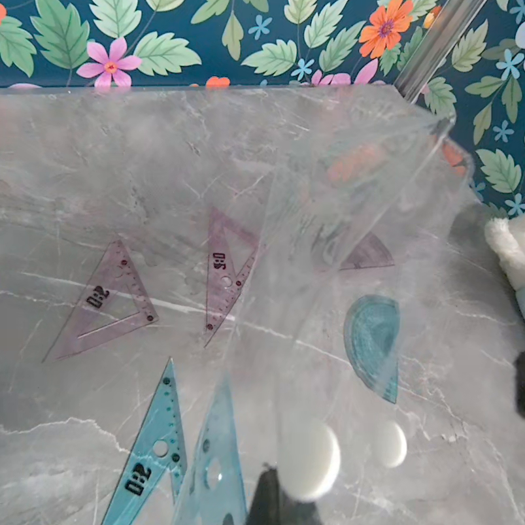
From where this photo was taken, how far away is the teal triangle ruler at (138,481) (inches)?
Looking through the camera, the teal triangle ruler at (138,481) is about 10.8 inches away.
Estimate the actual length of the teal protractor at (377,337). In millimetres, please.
From one end to the other, the teal protractor at (377,337) is roughly 88 millimetres.
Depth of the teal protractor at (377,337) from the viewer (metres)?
From the viewpoint of this photo, the teal protractor at (377,337) is 0.412 metres away.
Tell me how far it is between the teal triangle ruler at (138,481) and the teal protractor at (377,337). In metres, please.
distance from the teal triangle ruler at (138,481) to the teal protractor at (377,337) is roughly 0.230 metres
